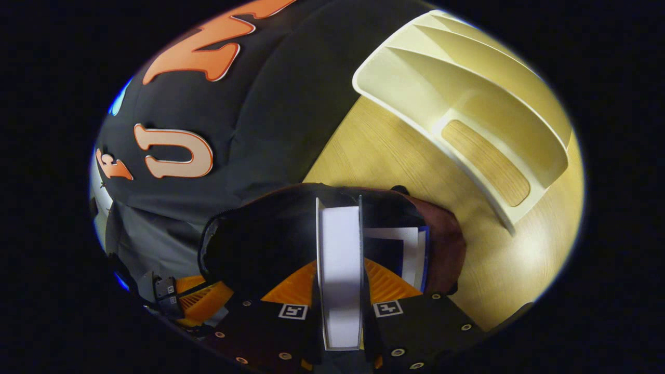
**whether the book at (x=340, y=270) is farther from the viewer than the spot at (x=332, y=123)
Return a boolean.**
False

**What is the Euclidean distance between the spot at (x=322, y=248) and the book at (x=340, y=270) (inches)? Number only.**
1.0

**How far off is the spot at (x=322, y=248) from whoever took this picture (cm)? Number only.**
12.7

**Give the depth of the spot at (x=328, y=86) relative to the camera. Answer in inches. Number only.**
14.6

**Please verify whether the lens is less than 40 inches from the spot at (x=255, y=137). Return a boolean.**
True

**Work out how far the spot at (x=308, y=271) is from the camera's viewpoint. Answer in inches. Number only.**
4.8

